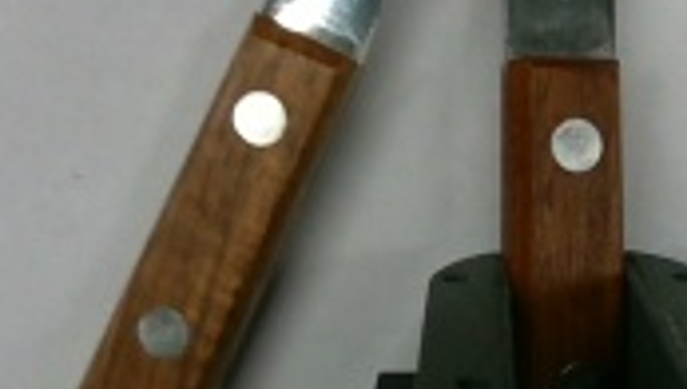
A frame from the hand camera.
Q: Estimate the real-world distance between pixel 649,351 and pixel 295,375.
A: 51 mm
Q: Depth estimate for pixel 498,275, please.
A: 89 mm or so.
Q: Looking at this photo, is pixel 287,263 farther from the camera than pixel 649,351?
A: yes
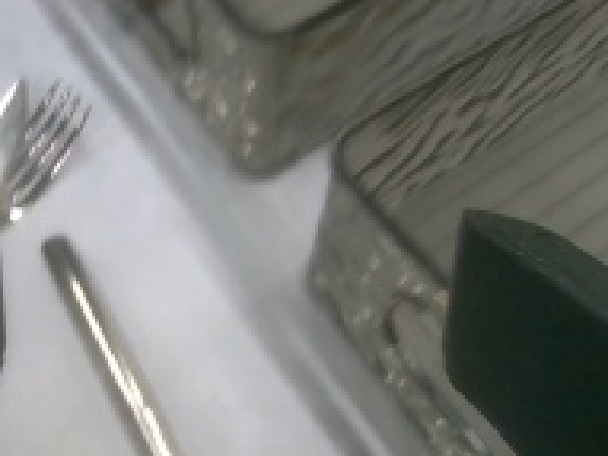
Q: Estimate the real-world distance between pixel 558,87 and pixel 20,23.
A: 202 mm
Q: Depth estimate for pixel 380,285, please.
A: 179 mm or so.
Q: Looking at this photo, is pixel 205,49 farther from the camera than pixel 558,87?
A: no
